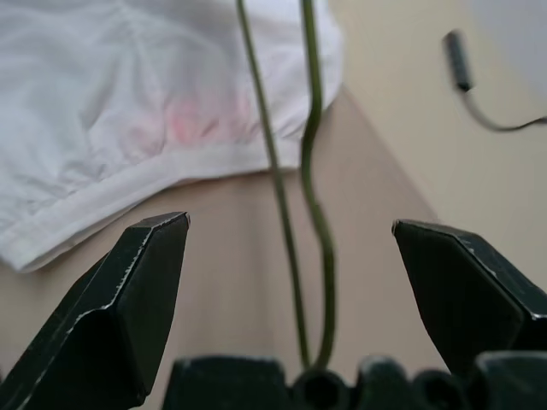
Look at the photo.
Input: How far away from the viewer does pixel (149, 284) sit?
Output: about 6.8cm
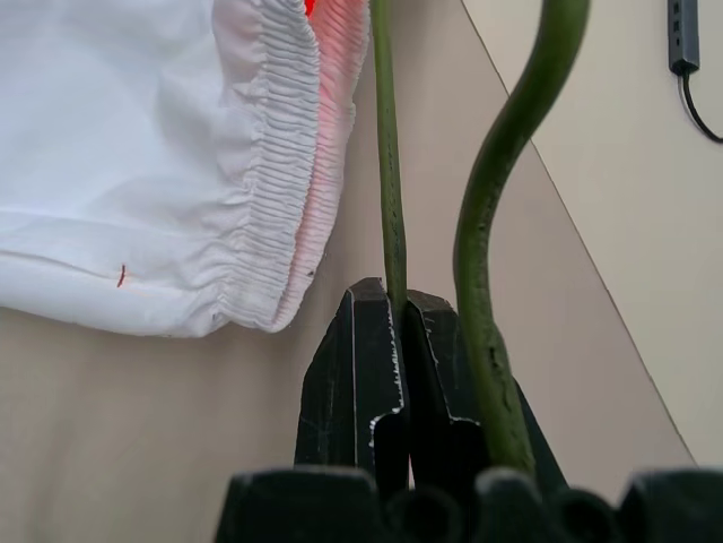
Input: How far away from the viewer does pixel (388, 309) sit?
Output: about 7.5cm
